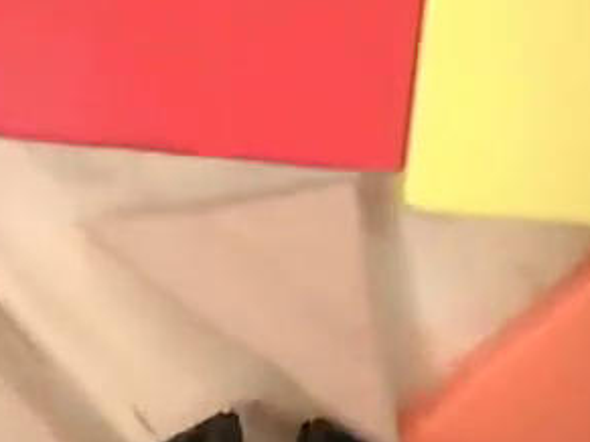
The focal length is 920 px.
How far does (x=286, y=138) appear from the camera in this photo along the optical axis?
0.358 feet

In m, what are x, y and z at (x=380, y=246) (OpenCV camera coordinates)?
(0.011, 0.003, 0.120)

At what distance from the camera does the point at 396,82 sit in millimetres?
110

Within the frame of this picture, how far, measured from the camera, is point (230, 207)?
0.381 feet

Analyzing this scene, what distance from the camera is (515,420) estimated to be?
0.117m

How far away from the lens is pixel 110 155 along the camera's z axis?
0.115m

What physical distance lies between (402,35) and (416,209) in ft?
0.075

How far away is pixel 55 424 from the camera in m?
0.111

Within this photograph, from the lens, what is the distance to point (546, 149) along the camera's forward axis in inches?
4.43

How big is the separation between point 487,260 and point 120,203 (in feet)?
0.158

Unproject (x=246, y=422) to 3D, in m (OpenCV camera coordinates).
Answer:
(-0.006, 0.027, 0.120)

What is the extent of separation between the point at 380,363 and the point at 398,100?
0.035 meters

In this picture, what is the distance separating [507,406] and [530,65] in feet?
0.139

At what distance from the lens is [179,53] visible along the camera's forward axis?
0.107 m

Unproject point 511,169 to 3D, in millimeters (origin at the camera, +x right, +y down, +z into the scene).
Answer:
(26, -6, 112)

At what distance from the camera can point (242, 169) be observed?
11.6 centimetres

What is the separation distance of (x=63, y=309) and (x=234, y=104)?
0.034 meters
